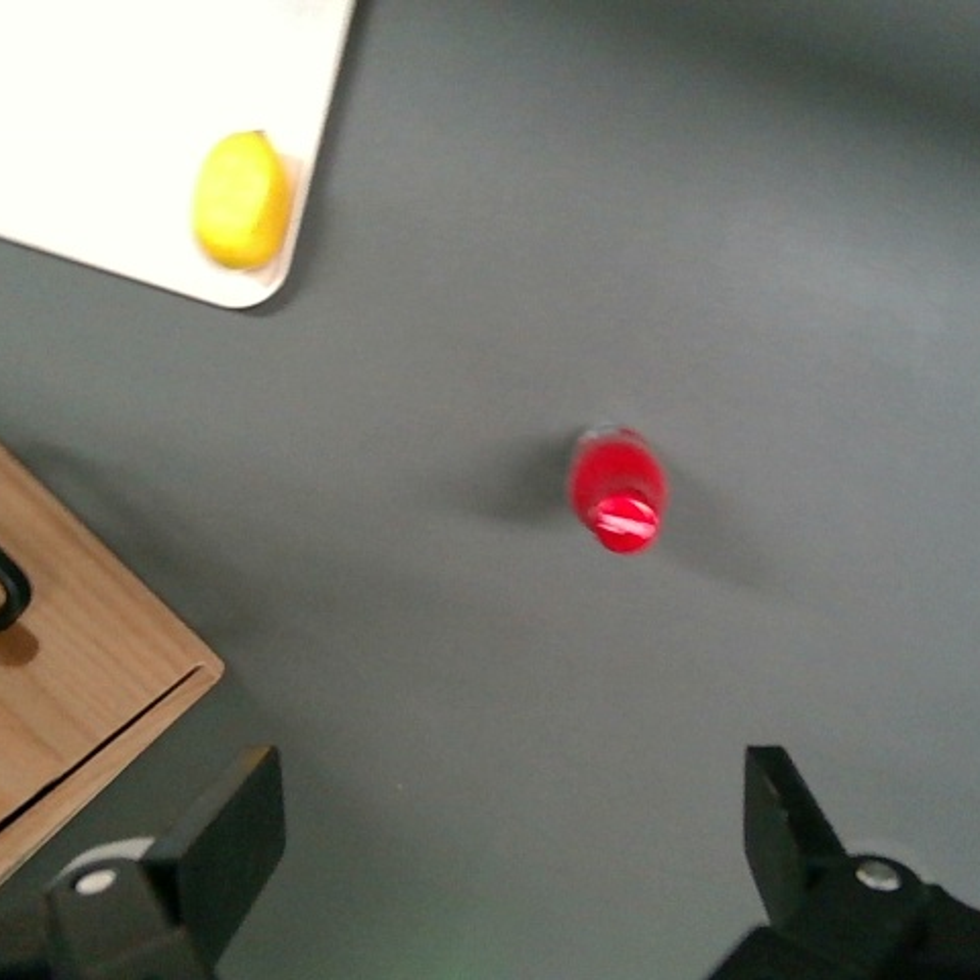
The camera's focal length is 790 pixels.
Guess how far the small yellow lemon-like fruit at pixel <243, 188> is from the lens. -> Approx. 18.1 in
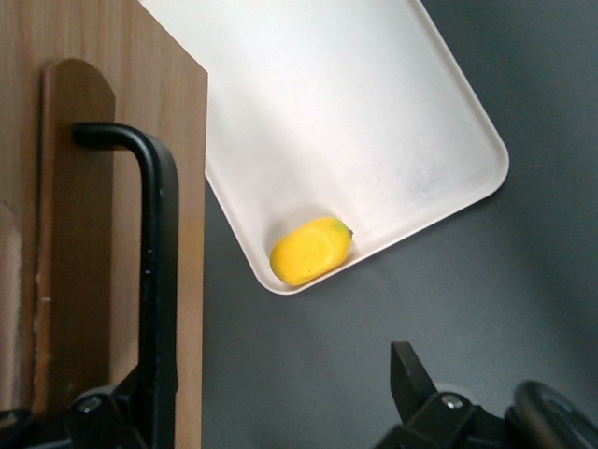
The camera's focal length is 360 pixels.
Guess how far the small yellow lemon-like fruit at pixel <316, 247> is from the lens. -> Approx. 12.9 in
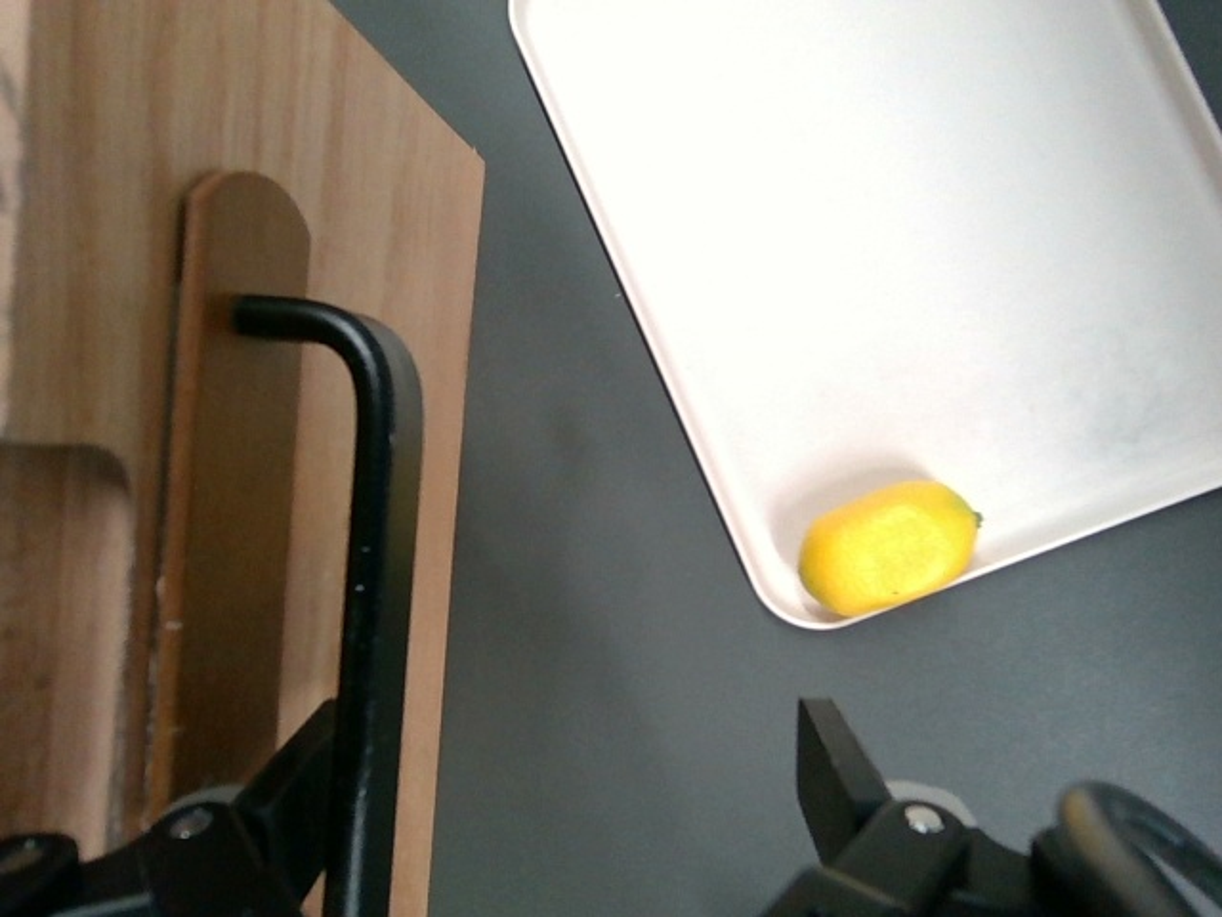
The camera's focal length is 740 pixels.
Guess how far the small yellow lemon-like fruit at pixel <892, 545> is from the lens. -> Approx. 12.8 in
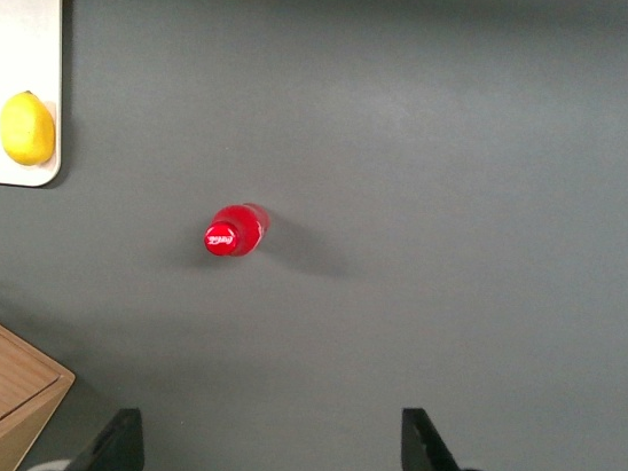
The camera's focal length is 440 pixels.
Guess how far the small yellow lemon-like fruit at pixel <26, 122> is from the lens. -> Approx. 19.6 in
